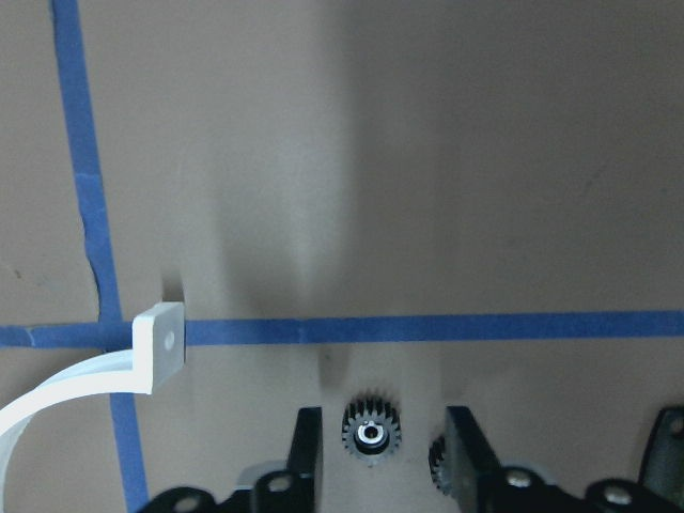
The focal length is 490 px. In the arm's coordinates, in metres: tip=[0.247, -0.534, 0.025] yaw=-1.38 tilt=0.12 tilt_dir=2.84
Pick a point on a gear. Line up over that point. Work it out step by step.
Gear: pixel (371, 432)
Going straight down, the gripper lands at: (381, 391)
Error right in the image ≈ -0.004 m
Error up in the image ≈ -0.016 m
Image right, in the arm's axes = (cos(yaw), sin(yaw)) = (cos(-1.38), sin(-1.38)) = (0.190, -0.982)
Image up, in the arm's axes = (-sin(yaw), cos(yaw)) = (0.982, 0.190)
Move = error right × image right + error up × image up = -0.004 × (0.190, -0.982) + (-0.016) × (0.982, 0.190) = (-0.016, 0.001) m
Target = tip + move = (0.247, -0.534) + (-0.016, 0.001) = (0.231, -0.533) m
Distance to move = √((-0.016)² + 0.001²) = 0.016 m
Lined up already (within 0.02 m)? 0.016 < 0.02, so yes
